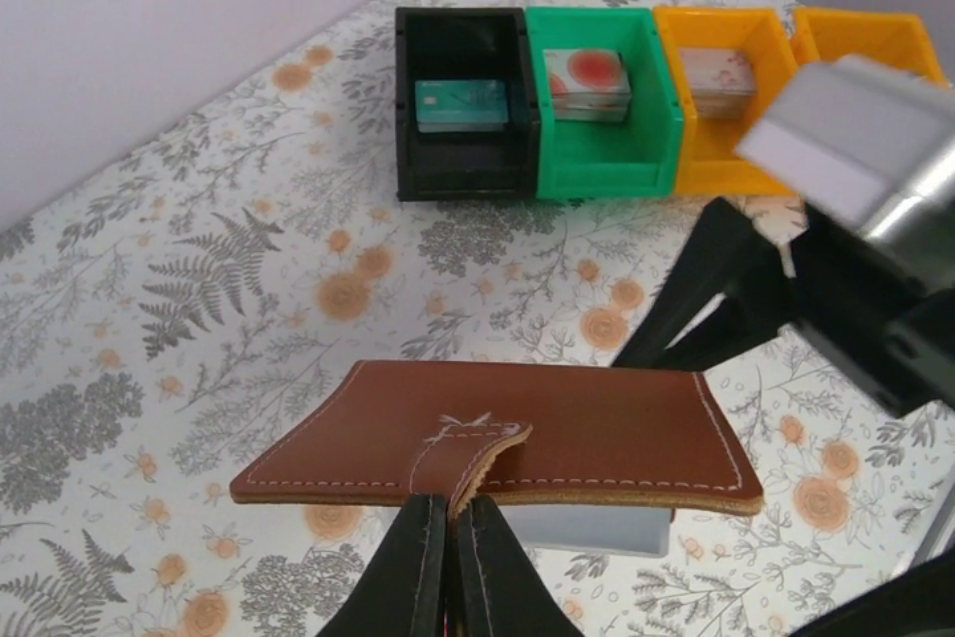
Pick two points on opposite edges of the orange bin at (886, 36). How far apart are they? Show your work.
Real size ~ 12.7 cm
Edge pixels: (795, 28), (933, 51)
Size in the image = sqrt((933 - 795)**2 + (51 - 28)**2) = 140 px
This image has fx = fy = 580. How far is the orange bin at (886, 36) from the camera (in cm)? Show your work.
Depth = focal length * real size / size in the image = 580 * 12.7 / 140 = 52.6 cm
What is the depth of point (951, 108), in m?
0.104
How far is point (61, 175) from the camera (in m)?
0.520
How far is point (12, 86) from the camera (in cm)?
43.9
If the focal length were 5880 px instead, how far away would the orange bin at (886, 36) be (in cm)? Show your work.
Depth = focal length * real size / size in the image = 5880 * 12.7 / 140 = 533.4 cm
